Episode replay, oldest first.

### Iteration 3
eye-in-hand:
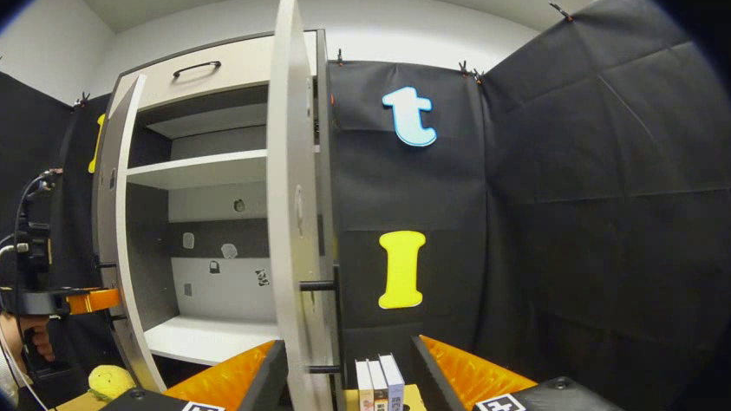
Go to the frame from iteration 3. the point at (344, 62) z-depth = 101.9 cm

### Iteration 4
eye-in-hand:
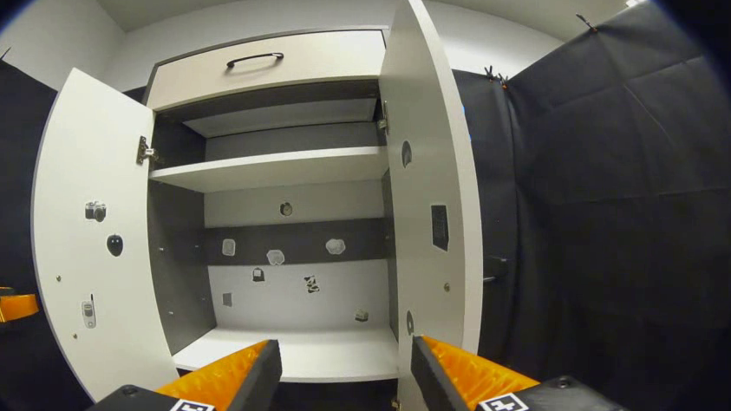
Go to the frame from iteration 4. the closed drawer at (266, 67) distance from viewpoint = 45.1 cm
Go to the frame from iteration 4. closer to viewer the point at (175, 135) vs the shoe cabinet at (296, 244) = The point at (175, 135)
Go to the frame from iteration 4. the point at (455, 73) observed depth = 107.8 cm
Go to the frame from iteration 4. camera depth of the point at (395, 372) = 45.5 cm
